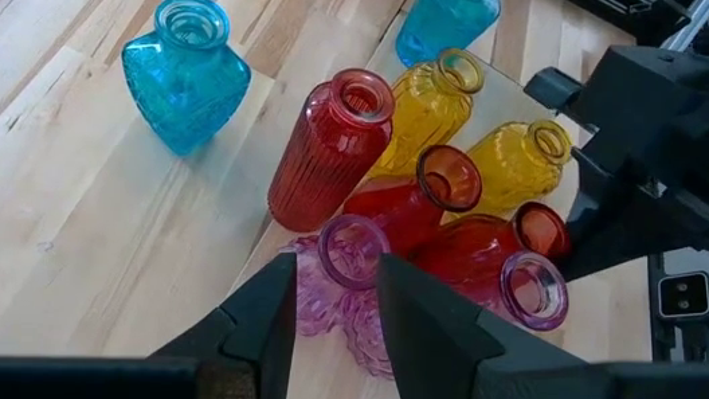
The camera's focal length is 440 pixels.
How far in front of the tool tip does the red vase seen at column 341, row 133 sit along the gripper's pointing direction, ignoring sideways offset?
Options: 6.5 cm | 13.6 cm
13.6 cm
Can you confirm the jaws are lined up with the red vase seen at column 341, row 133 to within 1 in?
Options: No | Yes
Yes
